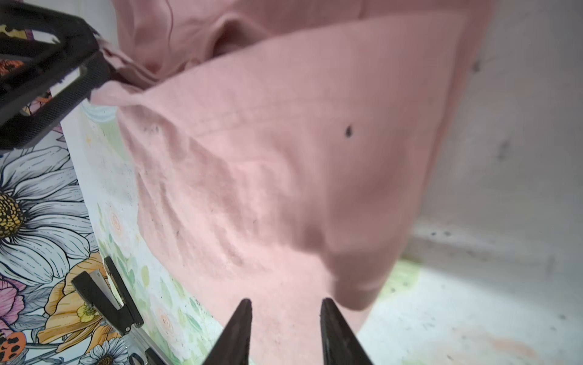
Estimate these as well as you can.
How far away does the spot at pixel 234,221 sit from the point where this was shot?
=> 0.119 m.
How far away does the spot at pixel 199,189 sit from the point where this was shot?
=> 0.125 m.
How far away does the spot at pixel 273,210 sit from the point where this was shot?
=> 0.102 m.
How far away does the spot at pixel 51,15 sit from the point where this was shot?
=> 0.114 m.
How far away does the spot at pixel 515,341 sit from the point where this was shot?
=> 0.084 m.
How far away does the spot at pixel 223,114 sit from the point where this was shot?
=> 0.086 m.
